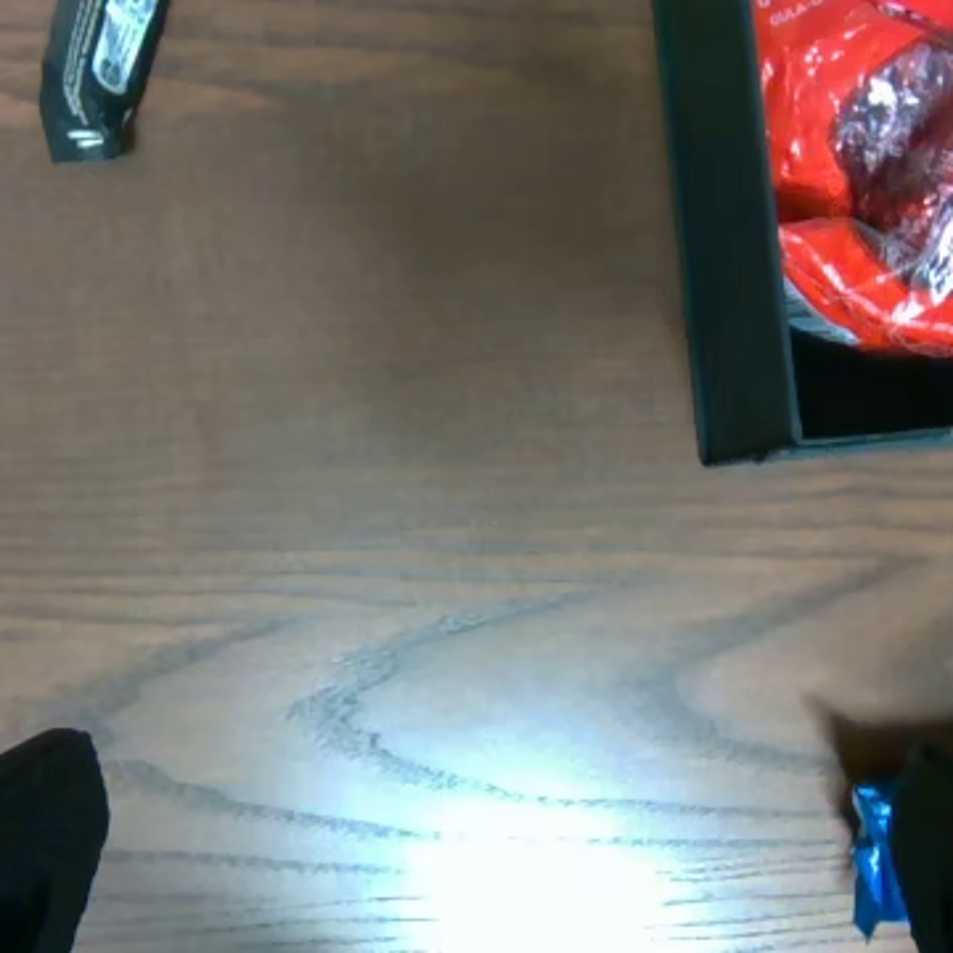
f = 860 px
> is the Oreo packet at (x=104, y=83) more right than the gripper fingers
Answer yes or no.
No.
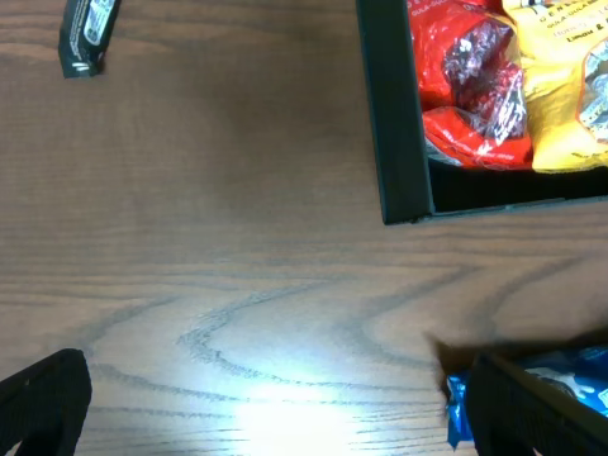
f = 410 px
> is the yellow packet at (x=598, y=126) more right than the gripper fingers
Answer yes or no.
Yes.
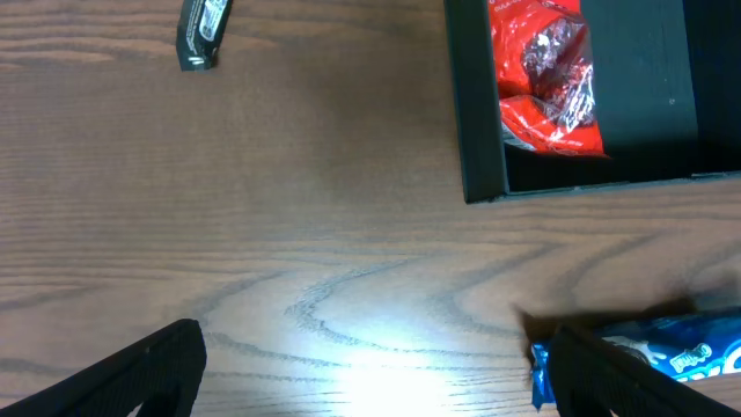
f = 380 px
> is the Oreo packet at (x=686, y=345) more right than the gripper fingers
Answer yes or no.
Yes.
